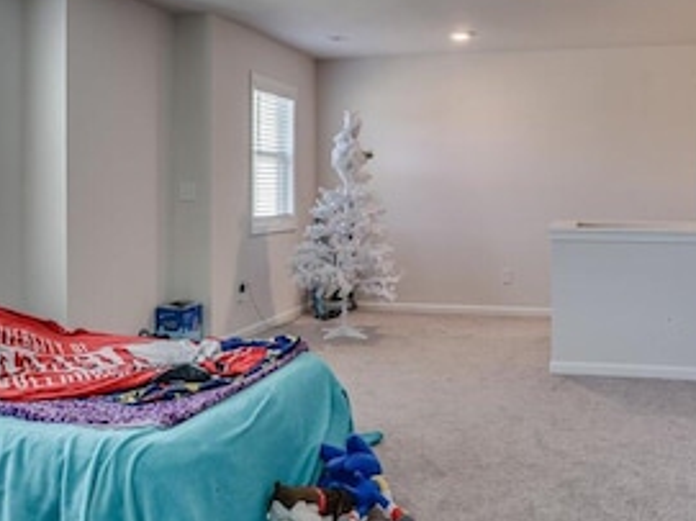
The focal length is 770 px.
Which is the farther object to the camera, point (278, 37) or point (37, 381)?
point (278, 37)

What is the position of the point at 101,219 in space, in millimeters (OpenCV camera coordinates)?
(-1487, -265, 4745)

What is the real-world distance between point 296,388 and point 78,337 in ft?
3.71

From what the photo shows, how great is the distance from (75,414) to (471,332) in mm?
4137

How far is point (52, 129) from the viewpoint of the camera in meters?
4.41

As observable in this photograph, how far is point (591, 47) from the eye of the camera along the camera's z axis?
647 centimetres

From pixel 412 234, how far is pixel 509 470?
161 inches

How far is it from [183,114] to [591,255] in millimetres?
2949

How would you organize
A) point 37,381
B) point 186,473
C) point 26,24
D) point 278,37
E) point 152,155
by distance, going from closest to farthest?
point 186,473 < point 37,381 < point 26,24 < point 152,155 < point 278,37

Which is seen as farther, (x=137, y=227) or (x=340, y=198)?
(x=340, y=198)

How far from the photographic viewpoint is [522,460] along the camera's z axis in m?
3.37

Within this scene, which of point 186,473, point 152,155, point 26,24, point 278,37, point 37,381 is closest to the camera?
point 186,473

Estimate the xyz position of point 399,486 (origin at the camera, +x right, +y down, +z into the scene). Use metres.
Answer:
(0.21, 0.87, 3.12)

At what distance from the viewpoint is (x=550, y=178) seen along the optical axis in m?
6.78

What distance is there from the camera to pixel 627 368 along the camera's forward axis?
4.70 metres

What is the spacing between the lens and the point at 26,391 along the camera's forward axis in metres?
2.75

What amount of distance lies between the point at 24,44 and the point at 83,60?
0.33 m

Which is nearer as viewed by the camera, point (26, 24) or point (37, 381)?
point (37, 381)

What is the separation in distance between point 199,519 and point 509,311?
5.06m

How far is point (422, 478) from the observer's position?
319 centimetres

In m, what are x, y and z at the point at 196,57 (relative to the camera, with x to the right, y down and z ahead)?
(-1.07, -1.45, 5.39)

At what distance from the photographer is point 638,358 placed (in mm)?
4692

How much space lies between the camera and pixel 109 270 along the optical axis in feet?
15.9
